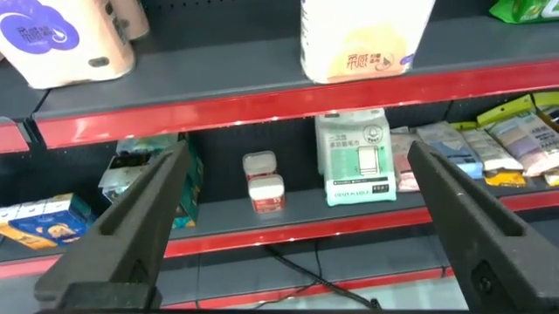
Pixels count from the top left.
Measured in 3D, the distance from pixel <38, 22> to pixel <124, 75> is 11 centimetres.
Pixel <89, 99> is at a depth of 39 centimetres.
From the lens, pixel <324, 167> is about 70 centimetres away.
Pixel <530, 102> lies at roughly 80 centimetres from the camera.
